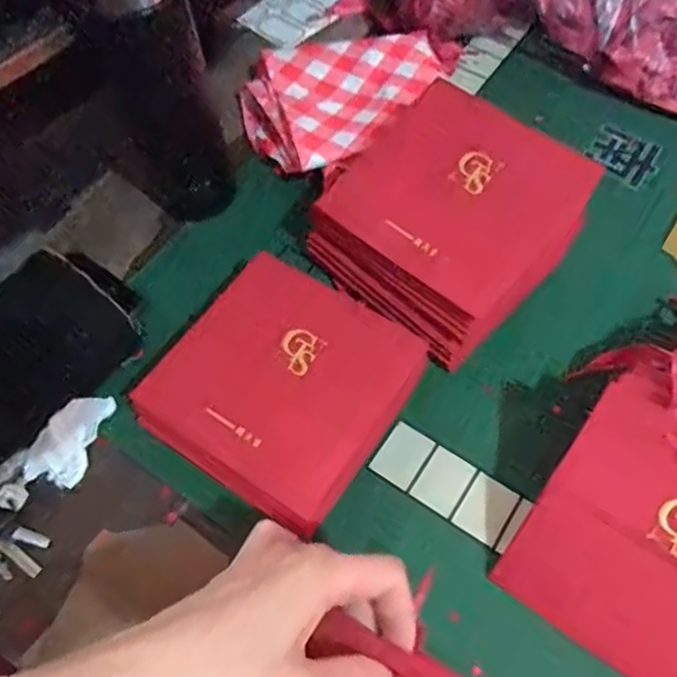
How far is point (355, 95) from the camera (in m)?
0.54
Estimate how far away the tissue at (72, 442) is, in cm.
43.0
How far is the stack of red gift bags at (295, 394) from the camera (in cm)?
43.2
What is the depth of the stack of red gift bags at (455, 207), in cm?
46.4
